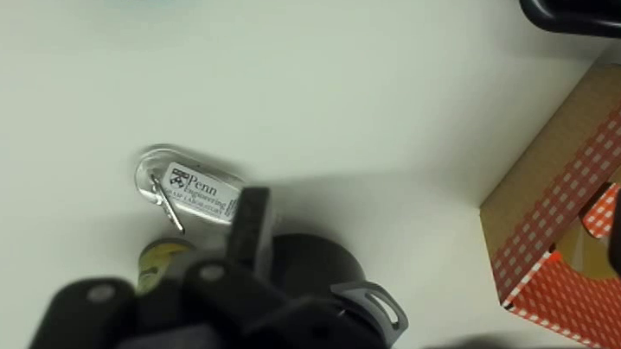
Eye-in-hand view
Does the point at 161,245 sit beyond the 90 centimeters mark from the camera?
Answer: no
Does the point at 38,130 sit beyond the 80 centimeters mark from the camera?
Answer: no
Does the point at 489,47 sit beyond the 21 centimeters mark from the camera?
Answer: yes
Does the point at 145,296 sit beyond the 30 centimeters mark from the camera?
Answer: no
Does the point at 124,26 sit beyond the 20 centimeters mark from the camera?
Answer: yes
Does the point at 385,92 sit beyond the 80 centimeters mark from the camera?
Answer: no
